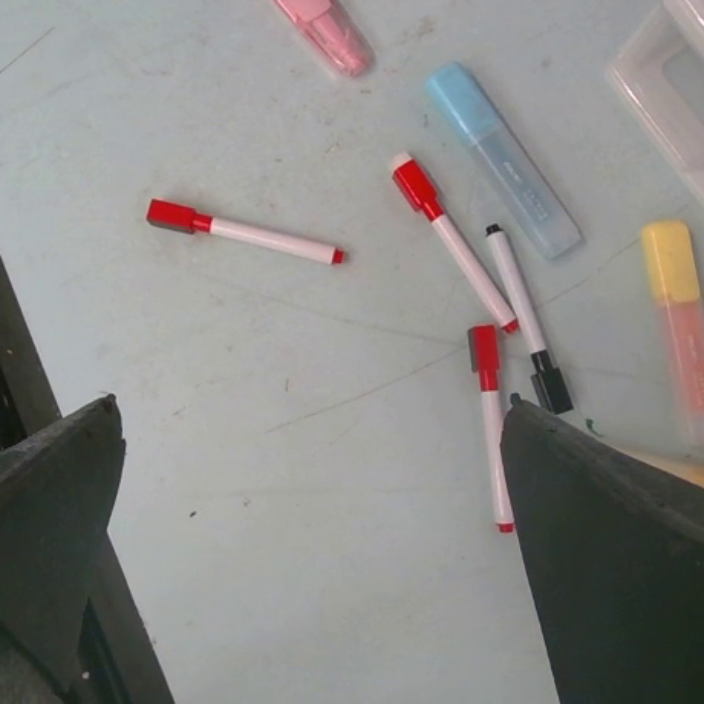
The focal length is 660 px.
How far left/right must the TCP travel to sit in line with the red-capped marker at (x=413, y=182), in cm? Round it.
right: 5 cm

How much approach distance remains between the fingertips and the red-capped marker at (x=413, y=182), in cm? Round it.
about 20 cm

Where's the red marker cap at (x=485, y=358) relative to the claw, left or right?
right

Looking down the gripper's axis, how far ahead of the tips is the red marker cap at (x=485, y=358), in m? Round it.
about 0.12 m

